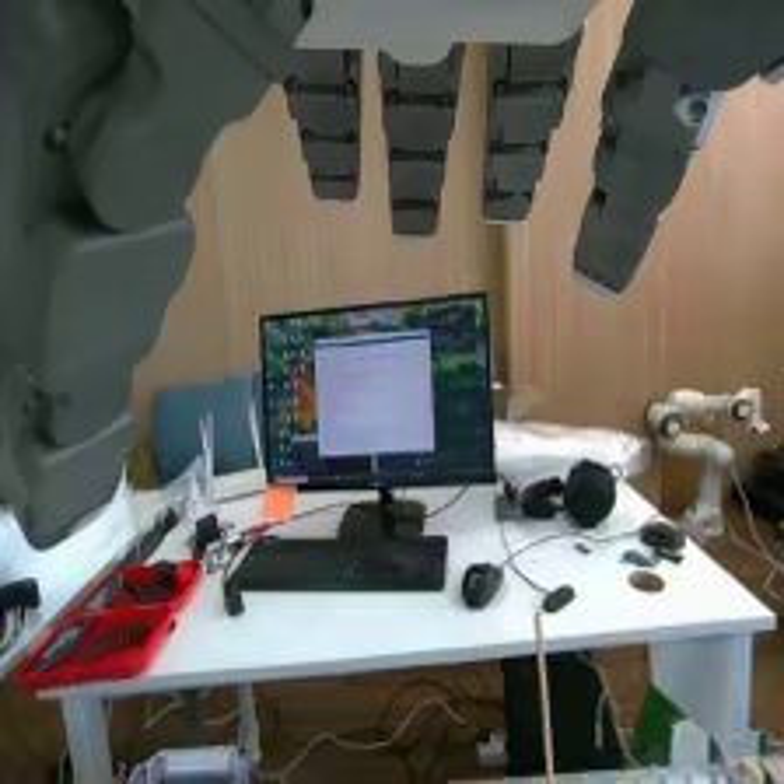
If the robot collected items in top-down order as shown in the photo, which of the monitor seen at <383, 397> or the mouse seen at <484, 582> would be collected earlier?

the monitor

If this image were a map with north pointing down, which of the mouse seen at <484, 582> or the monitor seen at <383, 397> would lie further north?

the mouse

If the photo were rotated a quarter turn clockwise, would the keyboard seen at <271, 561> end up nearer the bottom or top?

top

